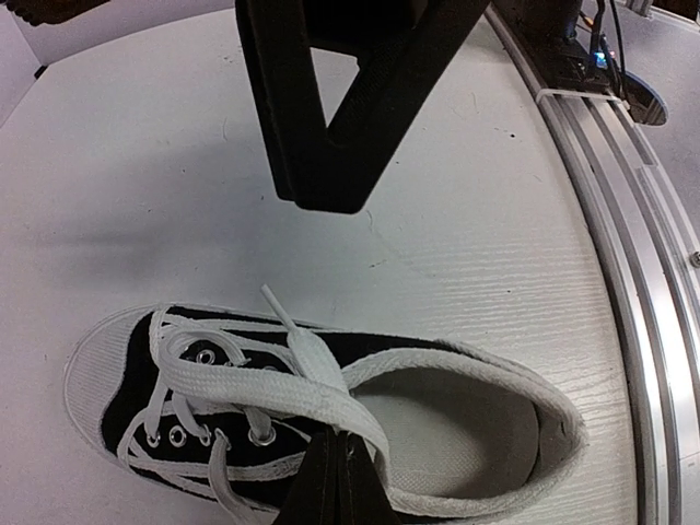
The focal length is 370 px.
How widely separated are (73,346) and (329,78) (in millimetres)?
300

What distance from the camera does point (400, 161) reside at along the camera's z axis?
0.828 feet

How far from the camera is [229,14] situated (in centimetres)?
42.2

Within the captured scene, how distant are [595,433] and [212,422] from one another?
18.8cm

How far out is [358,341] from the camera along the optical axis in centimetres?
13.2

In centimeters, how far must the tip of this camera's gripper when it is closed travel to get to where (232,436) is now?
3.9

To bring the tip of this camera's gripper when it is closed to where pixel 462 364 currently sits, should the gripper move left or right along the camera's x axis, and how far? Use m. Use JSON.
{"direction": "right", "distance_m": 0.037}

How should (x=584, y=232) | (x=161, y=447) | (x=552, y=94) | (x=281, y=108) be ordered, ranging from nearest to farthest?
1. (x=281, y=108)
2. (x=161, y=447)
3. (x=584, y=232)
4. (x=552, y=94)

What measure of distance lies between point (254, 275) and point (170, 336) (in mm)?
74

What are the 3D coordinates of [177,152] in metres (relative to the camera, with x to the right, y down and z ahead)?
(-0.135, -0.086, 0.282)

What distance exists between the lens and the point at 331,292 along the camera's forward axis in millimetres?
207

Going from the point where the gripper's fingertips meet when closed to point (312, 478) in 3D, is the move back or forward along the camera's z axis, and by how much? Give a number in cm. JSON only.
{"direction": "back", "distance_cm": 2.6}

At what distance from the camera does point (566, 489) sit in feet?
0.458

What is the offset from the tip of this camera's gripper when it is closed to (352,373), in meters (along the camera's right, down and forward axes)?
(0.003, -0.015, 0.020)

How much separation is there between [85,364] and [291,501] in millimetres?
155

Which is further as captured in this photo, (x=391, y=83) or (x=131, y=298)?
(x=131, y=298)

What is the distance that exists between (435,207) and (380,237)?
1.68 inches

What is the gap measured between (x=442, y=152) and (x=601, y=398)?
19.2 cm

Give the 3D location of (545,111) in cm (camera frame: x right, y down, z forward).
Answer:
(17.4, -12.3, 26.8)

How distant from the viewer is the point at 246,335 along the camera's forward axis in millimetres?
148

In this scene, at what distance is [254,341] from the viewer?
0.464ft

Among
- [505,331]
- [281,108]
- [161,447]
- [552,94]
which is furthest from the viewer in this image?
[552,94]

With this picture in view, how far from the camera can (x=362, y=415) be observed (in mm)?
92

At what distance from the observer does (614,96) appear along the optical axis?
259 mm

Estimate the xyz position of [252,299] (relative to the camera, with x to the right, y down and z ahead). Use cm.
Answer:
(-5.1, 2.5, 21.0)

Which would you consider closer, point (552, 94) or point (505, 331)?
point (505, 331)

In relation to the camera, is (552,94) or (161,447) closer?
(161,447)
